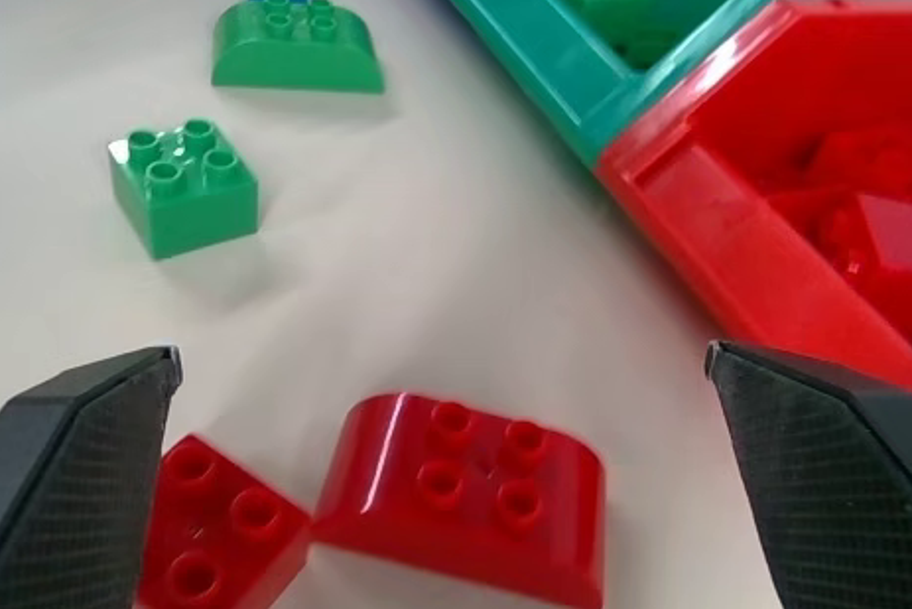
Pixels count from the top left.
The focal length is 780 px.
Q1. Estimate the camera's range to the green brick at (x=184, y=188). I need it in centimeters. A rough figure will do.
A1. That's 20 centimeters.

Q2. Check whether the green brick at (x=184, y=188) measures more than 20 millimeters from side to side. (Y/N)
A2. Y

